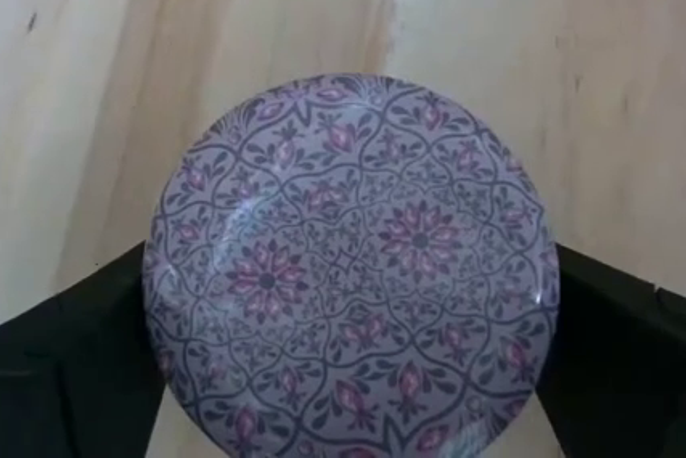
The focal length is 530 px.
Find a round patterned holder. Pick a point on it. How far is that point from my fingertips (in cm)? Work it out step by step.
Where the fingertips would meet: pixel (352, 254), depth ≈ 10.9 cm
Round patterned holder: pixel (352, 288), depth ≈ 7.4 cm
Ahead = object depth - fingertip depth = 7.4 - 10.9 = -3.5 cm
Right of the fingertips ≈ -0.3 cm
Down from the fingertips ≈ -0.1 cm
Straight-line distance = sqrt(ahead^2 + right^2 + down^2) = sqrt((-3.5)^2 + (-0.3)^2 + (-0.1)^2) = 3.5 cm
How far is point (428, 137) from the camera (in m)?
0.08
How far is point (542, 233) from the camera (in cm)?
7.6
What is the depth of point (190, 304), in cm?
7.5
